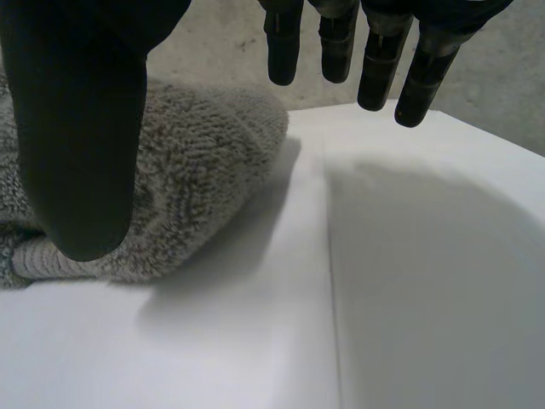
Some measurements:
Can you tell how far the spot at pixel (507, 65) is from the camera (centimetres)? 48.6 cm, roughly.
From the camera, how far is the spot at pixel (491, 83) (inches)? Roughly 19.6 in from the viewpoint.
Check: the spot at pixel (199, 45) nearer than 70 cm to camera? Yes.
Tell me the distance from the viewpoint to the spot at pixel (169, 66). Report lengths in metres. Roughly 0.544 m.
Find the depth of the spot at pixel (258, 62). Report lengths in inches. 20.7 in from the camera.
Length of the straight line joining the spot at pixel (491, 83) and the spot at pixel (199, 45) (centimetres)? About 44.9 cm, straight-line.
